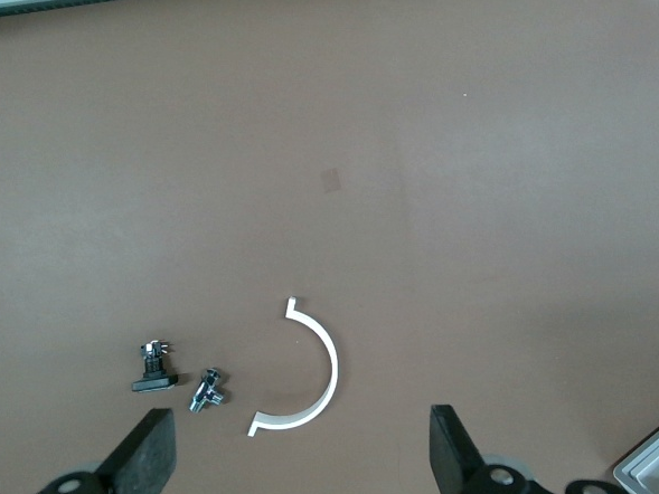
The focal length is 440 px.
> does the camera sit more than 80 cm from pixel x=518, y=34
nope
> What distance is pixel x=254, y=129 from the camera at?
roughly 58.8 cm
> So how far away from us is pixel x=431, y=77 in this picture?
roughly 58.8 cm
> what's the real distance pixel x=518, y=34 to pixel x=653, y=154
roughly 25.0 cm
